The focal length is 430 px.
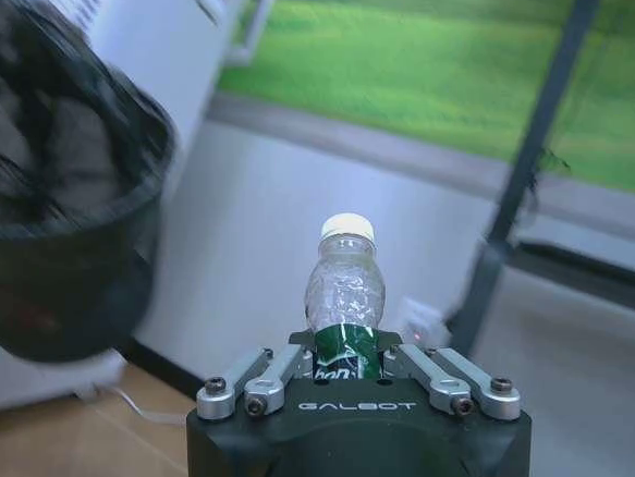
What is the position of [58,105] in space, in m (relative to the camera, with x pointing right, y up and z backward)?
(-0.248, 0.128, -0.410)

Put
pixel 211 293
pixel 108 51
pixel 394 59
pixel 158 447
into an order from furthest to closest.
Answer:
1. pixel 211 293
2. pixel 394 59
3. pixel 158 447
4. pixel 108 51

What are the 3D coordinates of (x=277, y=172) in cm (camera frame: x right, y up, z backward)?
(-10.0, 16.4, -106.8)

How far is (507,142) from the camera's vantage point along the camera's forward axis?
88.9cm

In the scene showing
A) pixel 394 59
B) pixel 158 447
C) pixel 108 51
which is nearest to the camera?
pixel 108 51

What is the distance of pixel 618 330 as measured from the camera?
0.77 m

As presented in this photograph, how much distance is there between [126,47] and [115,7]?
0.183 ft

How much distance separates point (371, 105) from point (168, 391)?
0.86 metres

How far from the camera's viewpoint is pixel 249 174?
1.09m

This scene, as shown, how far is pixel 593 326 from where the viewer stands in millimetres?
789

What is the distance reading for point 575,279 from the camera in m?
0.63

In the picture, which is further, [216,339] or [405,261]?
[216,339]

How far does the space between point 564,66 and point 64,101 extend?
76.8 cm

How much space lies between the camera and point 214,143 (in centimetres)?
114.5

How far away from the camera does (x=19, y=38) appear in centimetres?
38.7

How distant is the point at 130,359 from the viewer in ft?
3.72

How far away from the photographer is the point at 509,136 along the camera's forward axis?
0.89 m

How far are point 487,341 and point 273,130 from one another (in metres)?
0.70

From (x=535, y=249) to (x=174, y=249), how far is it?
0.88 m

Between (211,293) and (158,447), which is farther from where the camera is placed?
(211,293)

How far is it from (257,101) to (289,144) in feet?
0.51

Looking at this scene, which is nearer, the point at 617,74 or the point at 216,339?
the point at 617,74

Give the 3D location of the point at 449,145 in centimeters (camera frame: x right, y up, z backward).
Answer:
(28.7, 20.3, -92.9)
